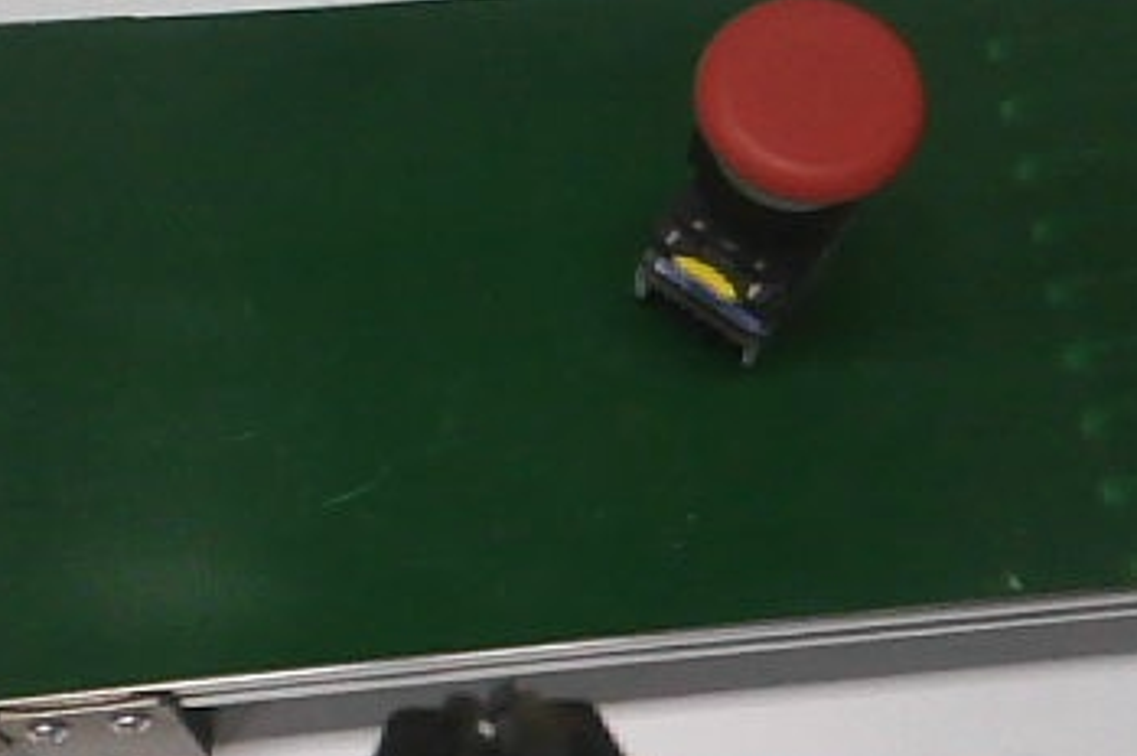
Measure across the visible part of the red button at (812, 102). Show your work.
Actual span ≈ 3.6 cm
Opposite edges: (695, 102), (923, 102)
Span in the image = 923 - 695 = 228 px
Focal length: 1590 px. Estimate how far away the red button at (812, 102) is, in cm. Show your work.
Distance = focal length · actual span / span in the image = 1590 · 3.6 / 228 = 25.1 cm
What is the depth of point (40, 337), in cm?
32.7
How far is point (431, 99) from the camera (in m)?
0.35
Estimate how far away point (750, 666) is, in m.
0.38
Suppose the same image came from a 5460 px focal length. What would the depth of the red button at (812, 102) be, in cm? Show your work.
Distance = focal length · actual span / span in the image = 5460 · 3.6 / 228 = 86.2 cm
